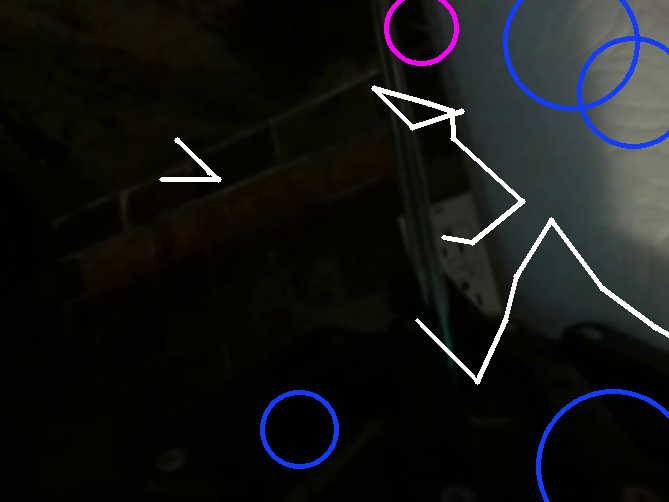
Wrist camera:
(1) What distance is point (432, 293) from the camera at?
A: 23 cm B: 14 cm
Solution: B
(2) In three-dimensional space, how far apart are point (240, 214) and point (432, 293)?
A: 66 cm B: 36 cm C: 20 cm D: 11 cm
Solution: B
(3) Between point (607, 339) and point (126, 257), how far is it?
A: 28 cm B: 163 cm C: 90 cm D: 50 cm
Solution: D
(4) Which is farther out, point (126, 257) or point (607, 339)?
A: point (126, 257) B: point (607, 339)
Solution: A
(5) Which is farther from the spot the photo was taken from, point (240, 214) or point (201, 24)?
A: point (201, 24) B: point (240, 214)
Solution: B
